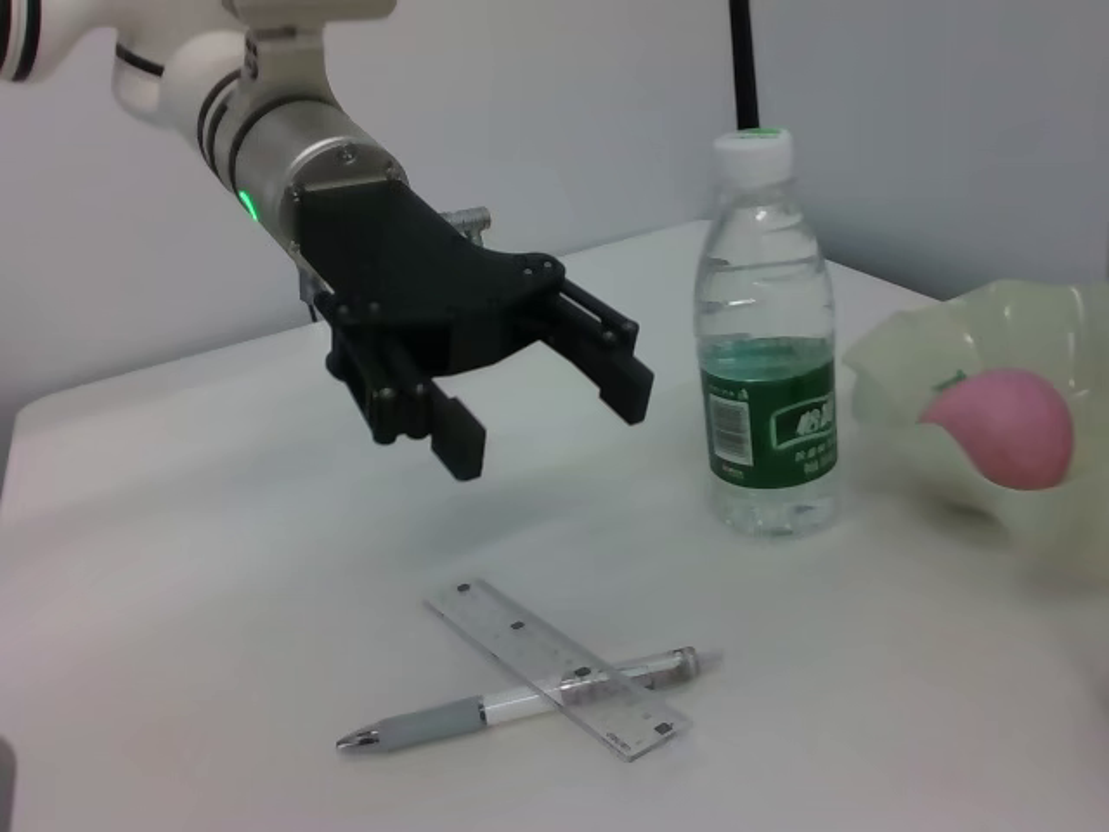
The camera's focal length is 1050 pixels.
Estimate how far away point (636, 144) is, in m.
0.907
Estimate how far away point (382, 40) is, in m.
0.795
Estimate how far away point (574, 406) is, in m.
0.638
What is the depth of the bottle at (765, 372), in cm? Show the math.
Real size ≈ 17.7 cm
Edges: (761, 129), (768, 534)
Apparent size = √((768 − 761)² + (534 − 129)²) = 405 px
Distance from the camera = focal length × real size ÷ apparent size = 1050 × 17.7 ÷ 405 = 45.9 cm
